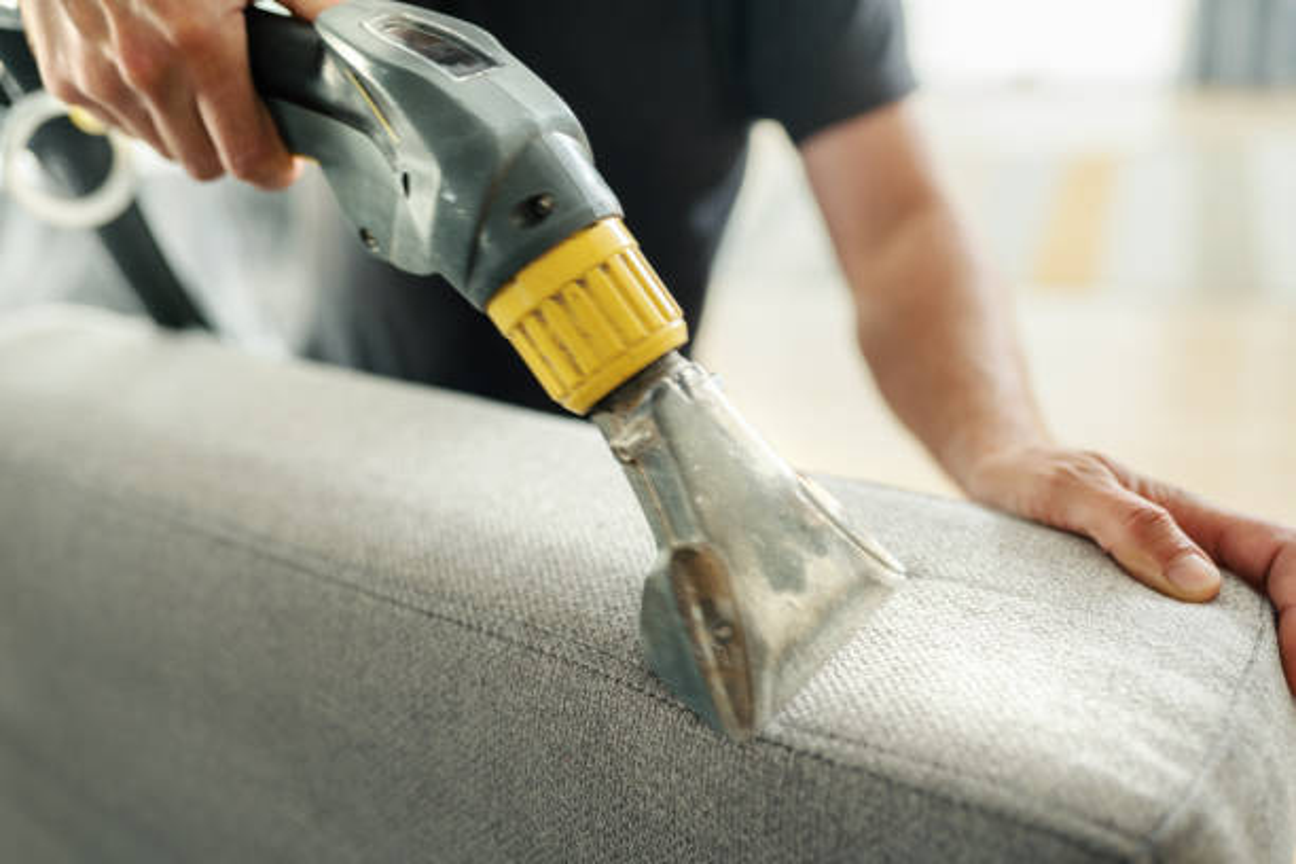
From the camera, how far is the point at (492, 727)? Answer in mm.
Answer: It's roughly 638 millimeters from the lens.
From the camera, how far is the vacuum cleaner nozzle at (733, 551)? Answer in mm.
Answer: It's roughly 575 millimeters from the lens.
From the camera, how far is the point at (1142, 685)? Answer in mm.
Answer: It's roughly 574 millimeters from the lens.
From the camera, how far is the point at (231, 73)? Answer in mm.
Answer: It's roughly 657 millimeters from the lens.
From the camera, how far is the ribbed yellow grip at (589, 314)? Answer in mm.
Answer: It's roughly 570 millimeters from the lens.
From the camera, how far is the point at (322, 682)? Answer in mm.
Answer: It's roughly 687 millimeters from the lens.
